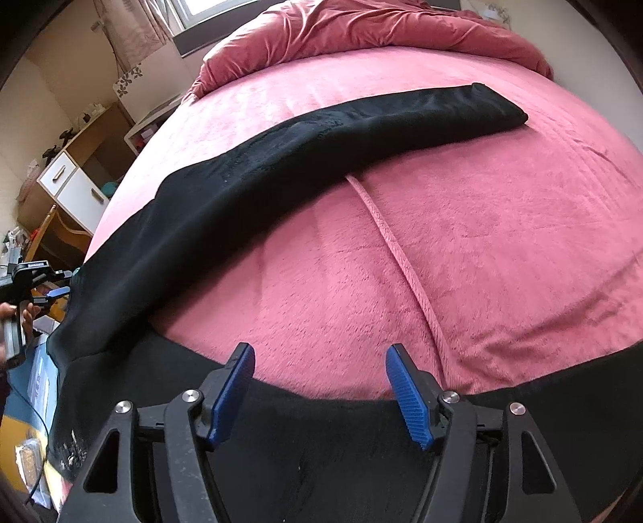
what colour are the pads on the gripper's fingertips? the pads are blue.
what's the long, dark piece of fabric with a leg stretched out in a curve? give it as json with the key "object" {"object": "black pants"}
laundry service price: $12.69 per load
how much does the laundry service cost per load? $12.69 per load
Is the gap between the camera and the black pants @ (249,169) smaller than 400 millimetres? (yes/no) yes
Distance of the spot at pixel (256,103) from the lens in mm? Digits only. 404
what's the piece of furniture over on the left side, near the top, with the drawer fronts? it looks like a wooden desk with white drawers.
